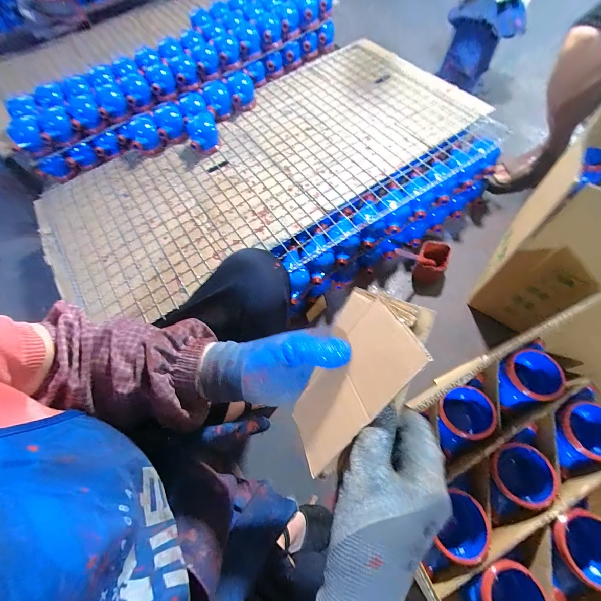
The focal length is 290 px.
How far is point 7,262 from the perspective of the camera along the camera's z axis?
3.312 ft

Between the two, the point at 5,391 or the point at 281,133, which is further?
the point at 281,133

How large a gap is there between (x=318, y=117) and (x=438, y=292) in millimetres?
654

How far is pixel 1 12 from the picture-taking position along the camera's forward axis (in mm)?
1327

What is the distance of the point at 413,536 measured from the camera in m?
0.181

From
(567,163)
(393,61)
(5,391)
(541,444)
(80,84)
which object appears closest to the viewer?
(5,391)

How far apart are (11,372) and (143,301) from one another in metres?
0.442

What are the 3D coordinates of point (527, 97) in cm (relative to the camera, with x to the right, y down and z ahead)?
(98.5, -88.1, 125.7)

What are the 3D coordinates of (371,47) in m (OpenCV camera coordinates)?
(0.238, -0.844, 0.968)

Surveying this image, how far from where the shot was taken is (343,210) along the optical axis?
77.7 centimetres

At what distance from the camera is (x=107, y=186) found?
0.846 m

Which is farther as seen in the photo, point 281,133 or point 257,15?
point 257,15

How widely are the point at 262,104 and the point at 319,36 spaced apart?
41.1 cm

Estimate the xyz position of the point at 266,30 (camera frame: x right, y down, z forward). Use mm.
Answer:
(-108, -858, 921)

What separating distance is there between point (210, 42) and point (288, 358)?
119.2cm

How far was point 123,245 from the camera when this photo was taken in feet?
2.460

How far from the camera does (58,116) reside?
32.56 inches

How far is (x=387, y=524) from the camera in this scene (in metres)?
0.180

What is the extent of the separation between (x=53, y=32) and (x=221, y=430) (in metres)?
1.673

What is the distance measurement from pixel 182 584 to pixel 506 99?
1.827 metres

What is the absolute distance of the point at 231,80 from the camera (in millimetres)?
903

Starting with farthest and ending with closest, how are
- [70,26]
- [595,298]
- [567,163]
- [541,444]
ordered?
1. [70,26]
2. [567,163]
3. [541,444]
4. [595,298]

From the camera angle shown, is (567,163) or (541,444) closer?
(541,444)
